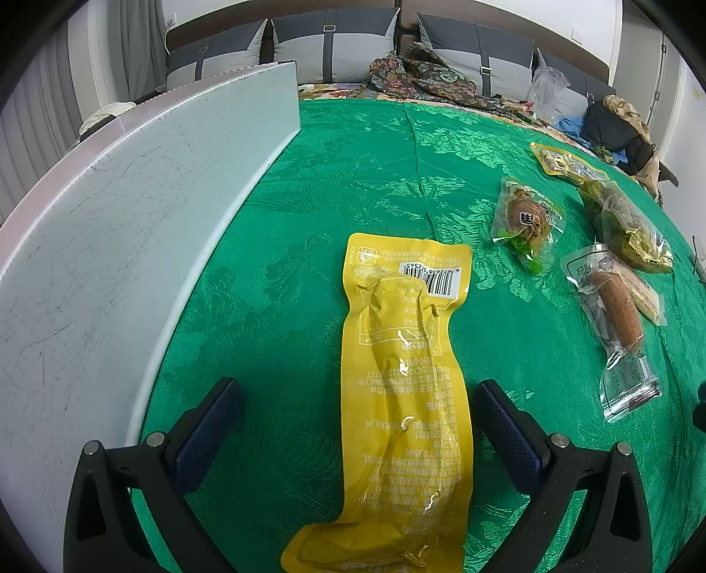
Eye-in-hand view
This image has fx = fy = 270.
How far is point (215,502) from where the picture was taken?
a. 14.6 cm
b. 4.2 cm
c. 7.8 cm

c. 7.8 cm

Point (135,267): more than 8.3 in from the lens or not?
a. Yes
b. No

b. No

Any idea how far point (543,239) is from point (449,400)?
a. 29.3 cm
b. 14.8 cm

b. 14.8 cm

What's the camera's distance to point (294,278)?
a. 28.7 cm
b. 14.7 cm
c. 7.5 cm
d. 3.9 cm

b. 14.7 cm

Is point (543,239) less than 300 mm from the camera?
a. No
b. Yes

b. Yes

